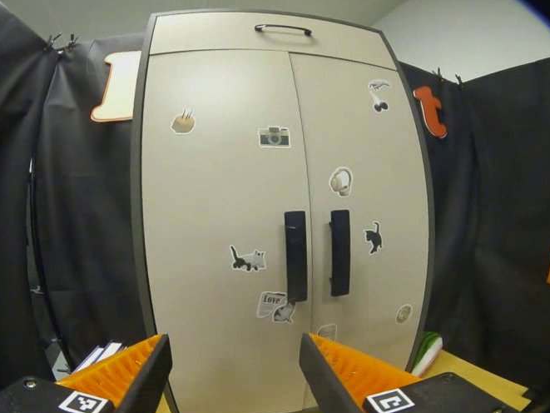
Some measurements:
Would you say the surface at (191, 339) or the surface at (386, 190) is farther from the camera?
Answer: The surface at (386, 190)
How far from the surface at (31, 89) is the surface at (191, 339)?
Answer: Around 903 mm
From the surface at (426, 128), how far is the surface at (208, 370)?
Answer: Around 1125 mm
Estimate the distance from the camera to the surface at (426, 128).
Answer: Around 908 mm
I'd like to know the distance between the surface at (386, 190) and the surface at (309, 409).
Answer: Around 505 mm
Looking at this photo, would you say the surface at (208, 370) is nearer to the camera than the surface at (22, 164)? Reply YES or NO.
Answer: YES
